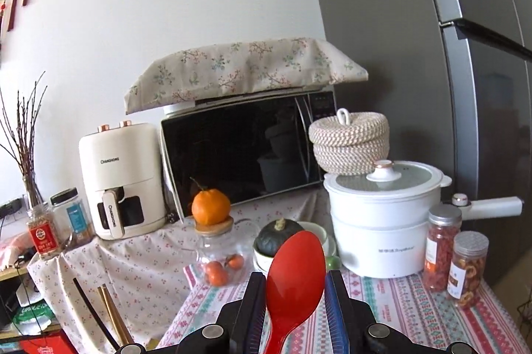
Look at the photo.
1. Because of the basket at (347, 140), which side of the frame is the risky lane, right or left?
Right.
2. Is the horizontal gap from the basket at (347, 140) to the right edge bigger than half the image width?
No.
